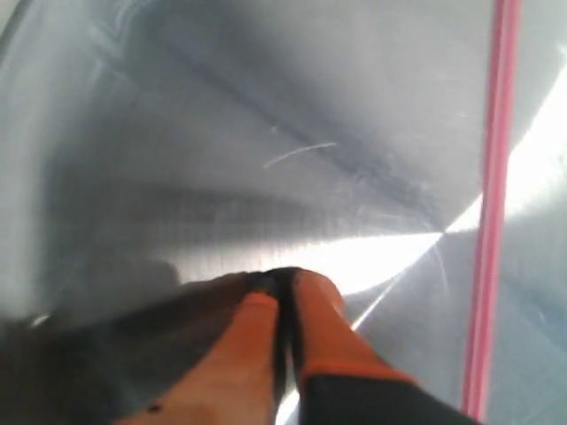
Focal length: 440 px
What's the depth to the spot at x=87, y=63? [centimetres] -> 12.1
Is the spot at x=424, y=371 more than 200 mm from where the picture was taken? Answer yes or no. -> No
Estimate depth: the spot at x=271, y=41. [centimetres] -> 12.8
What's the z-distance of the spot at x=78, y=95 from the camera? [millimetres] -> 121
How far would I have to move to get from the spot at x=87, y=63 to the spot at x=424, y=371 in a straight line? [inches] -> 5.2
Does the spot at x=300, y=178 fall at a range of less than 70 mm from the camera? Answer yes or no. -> No
